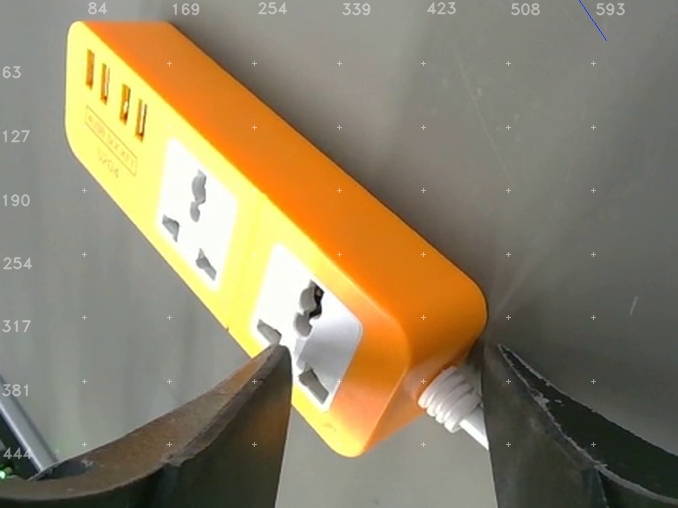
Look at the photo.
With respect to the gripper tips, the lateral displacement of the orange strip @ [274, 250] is 0.03 m to the left.
